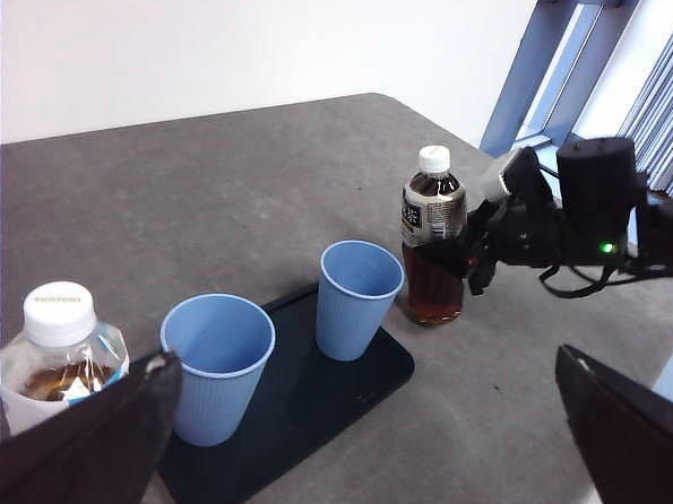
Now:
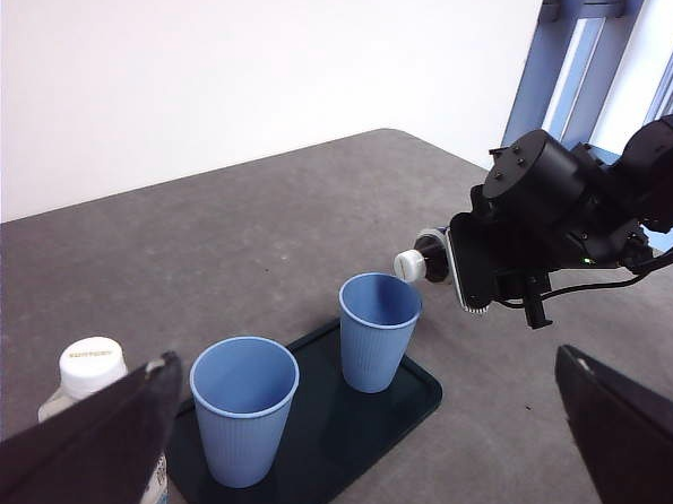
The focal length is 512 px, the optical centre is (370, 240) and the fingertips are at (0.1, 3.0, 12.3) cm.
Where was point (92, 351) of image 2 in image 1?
[60, 296]
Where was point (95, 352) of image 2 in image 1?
[63, 297]
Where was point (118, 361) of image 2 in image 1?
[88, 309]
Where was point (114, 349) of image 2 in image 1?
[84, 297]
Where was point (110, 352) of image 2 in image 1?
[79, 299]
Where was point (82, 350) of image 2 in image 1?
[48, 295]
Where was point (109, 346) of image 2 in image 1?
[78, 292]
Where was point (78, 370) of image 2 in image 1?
[44, 316]
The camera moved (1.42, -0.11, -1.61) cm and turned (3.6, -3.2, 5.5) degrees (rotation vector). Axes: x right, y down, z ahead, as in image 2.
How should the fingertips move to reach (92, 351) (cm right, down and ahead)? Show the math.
Match in image 1: (60, 296)
Lens distortion: small
Without the rotation = (60, 296) rotated by (-3.6, 3.2, -5.5) degrees = (103, 354)
Shift in x = 103 − 92 = 11 px
Pixels from centre = 103 − 370 = -267 px
Depth = (focal length × move right − pixels from centre × move ahead) / shift = (512 × 1.42 − (-267) × (-1.61)) / 11 = (727.04 − 429.87) / 11 = 297.17 / 11 = 27.0 cm
Right of the camera ≈ -14.5 cm
Down from the camera ≈ 5.8 cm
From the fingertips = (right, down, depth) − fingertips = (-14.5, 5.8, 27.0) − (0.1, 3.0, 12.3) = (-14.6, 2.8, 14.7) cm
Between the fingers? no
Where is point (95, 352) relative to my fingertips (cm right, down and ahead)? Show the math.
Match in image 1: (63, 297)
Lens distortion: small, but the shift is too small to rely on once the turn is undone
Depth ≈ 27.8 cm
Right of the camera ≈ -14.8 cm
Down from the camera ≈ 6.0 cm
From the fingertips = (right, down, depth) − fingertips = (-14.8, 6.0, 27.8) − (0.1, 3.0, 12.3) = (-14.9, 3.0, 15.5) cm
Between the fingers? no
